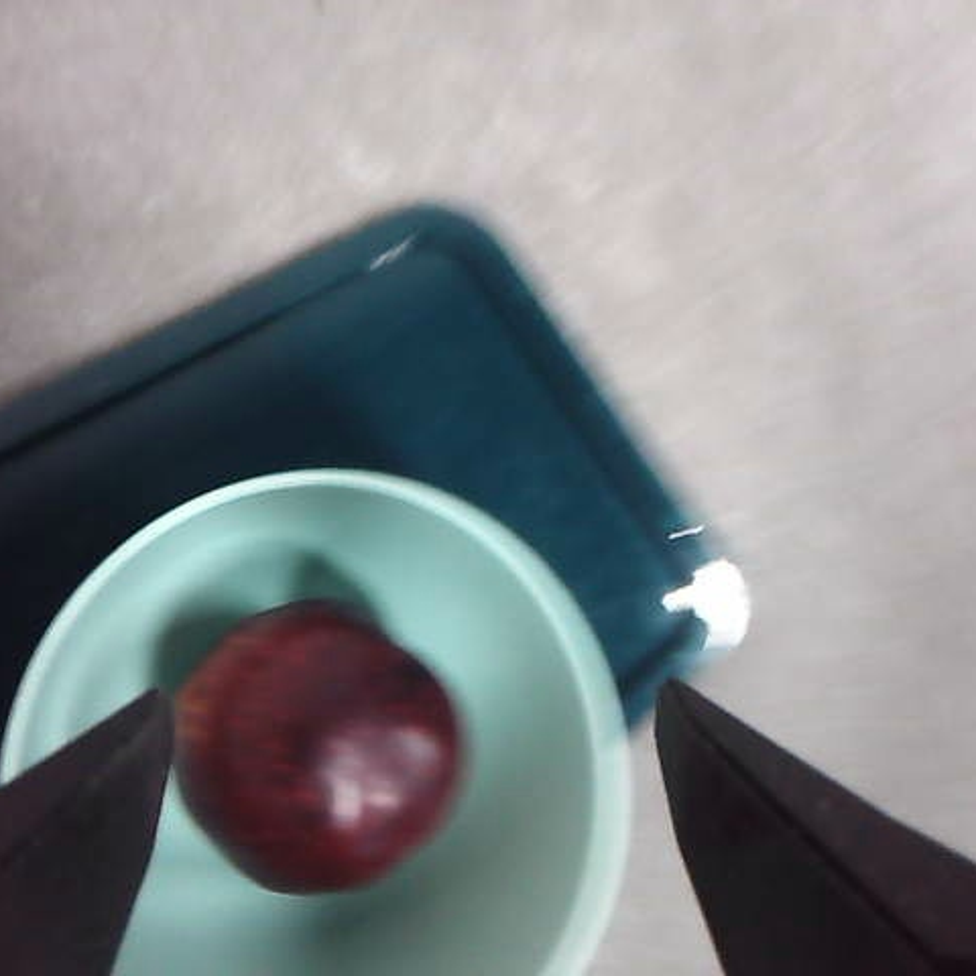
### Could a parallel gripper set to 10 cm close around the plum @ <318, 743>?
yes

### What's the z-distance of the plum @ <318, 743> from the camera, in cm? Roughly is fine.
~18 cm

